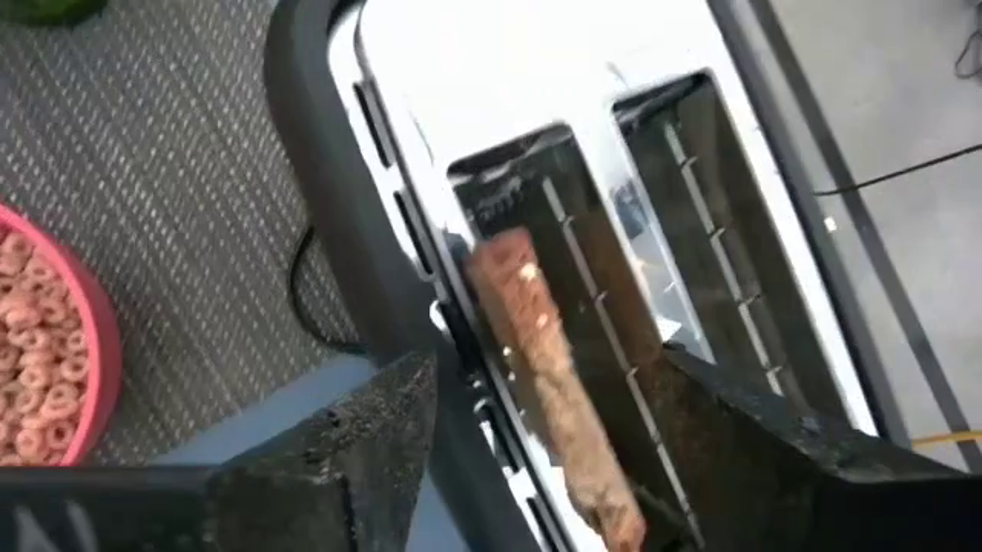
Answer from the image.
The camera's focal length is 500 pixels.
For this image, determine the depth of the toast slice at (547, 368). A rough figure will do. Roughly 12 centimetres from the viewpoint.
